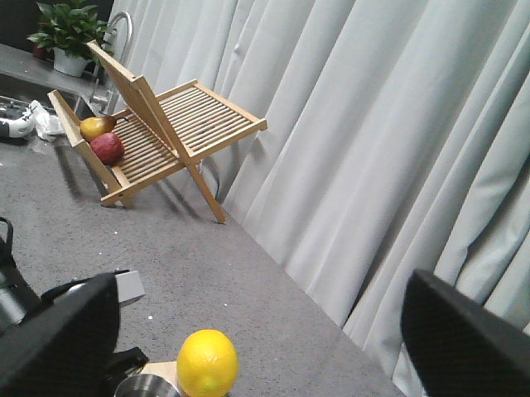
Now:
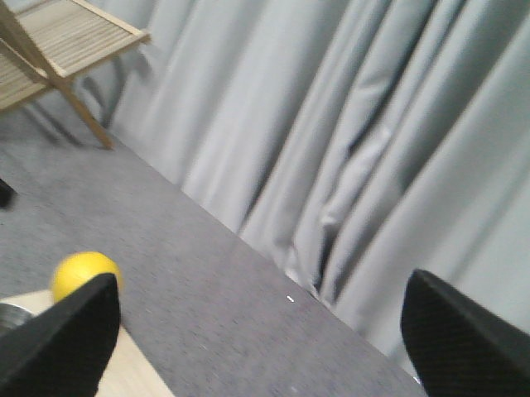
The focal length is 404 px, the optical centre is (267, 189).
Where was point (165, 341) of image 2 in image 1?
out of view
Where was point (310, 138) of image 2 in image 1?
[426, 234]
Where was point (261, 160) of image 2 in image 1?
[369, 249]
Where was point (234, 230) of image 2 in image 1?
[338, 322]
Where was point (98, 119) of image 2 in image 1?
[215, 195]
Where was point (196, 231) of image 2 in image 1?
[298, 316]
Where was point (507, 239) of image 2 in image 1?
out of view
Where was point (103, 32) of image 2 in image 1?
[227, 119]
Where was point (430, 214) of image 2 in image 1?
out of view
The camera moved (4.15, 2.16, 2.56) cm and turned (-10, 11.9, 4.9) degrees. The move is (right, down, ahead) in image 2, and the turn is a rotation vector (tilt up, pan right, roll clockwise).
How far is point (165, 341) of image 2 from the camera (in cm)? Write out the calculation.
Match in image 1: out of view, so can't triangulate
Estimated depth ≈ 46.2 cm
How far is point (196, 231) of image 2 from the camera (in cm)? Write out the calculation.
Match in image 1: (298, 316)
Lens distortion: small
Without the rotation = (298, 316) rotated by (10, -11.9, -4.9) degrees = (221, 243)
Parallax in x = 221 − 196 = 25 px
Pixels from centre = 221 − 267 = -46 px
Depth = (focal length × move right − pixels from centre × move ahead) / parallax = (404 × 4.15 − (-46) × 2.56) / 25 = (1676.6 − (-117.76)) / 25 = 1794.36 / 25 = 71.8 cm
